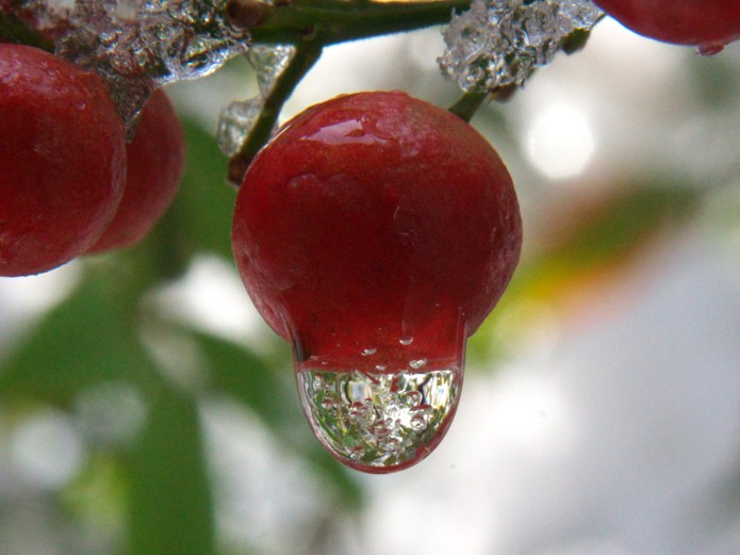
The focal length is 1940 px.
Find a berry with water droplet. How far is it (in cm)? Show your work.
Pixel: (376, 265)
Opposite edges: (376, 92), (379, 471)
Span in the image = √((379 − 376)² + (471 − 92)²) = 379 px
Physical span ≈ 1.1 cm
Depth = focal length × physical span ÷ span in the image = 1940 × 1.1 ÷ 379 = 5.6 cm
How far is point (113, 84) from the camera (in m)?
0.06
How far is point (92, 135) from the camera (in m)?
0.06
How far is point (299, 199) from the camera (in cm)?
5.6
